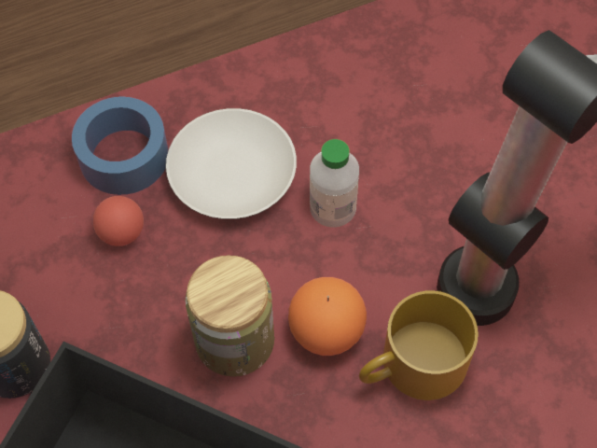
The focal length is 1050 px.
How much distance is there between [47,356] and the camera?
3.649ft

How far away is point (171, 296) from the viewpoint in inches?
46.08

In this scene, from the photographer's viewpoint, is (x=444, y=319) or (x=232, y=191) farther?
(x=232, y=191)

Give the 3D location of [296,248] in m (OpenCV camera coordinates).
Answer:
(-0.003, 0.028, 1.198)

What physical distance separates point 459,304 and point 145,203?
0.390 metres

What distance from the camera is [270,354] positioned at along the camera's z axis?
112.6cm

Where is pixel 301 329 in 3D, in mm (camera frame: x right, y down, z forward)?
(3, 110, 1087)

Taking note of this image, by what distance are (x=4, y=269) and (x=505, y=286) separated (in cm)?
56.0

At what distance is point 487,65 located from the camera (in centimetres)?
132.4

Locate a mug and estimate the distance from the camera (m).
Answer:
(427, 345), 1.135 m

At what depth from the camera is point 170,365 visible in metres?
1.130

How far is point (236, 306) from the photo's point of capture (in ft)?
3.357

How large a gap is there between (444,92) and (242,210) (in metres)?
0.302

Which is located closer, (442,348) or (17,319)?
(17,319)

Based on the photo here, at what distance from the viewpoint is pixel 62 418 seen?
3.534 feet

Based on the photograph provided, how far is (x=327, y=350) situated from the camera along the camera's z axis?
1.091 meters

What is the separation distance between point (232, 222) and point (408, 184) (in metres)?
0.212

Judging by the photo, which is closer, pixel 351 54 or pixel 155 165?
pixel 155 165
